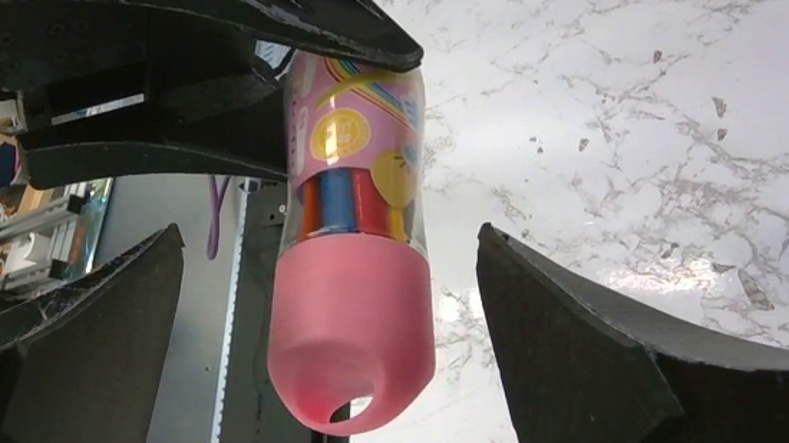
lateral move to align with the pink cap at (350, 314) ... Right by 0.005 meters.
measured depth of the pink cap at (350, 314) ... 0.128 meters.
